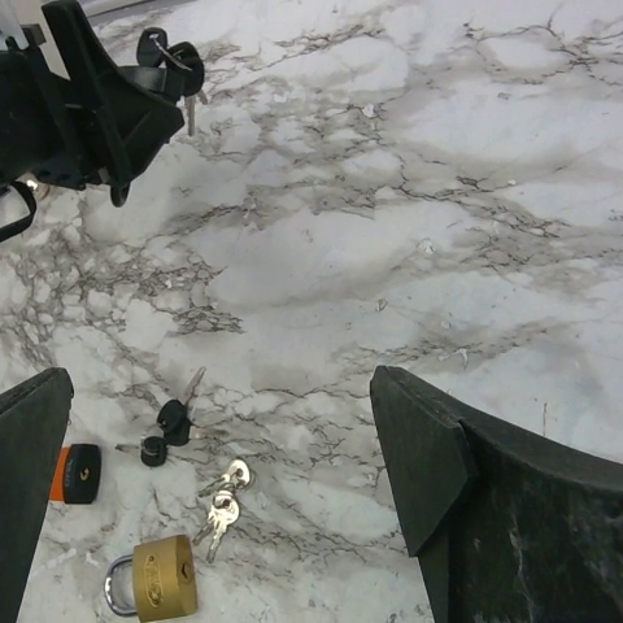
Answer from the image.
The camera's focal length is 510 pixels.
* **the key seen at column 236, row 479 distance along gripper axis (mm):** 50
* **required lateral move for the brass padlock seen at column 161, row 563:** left
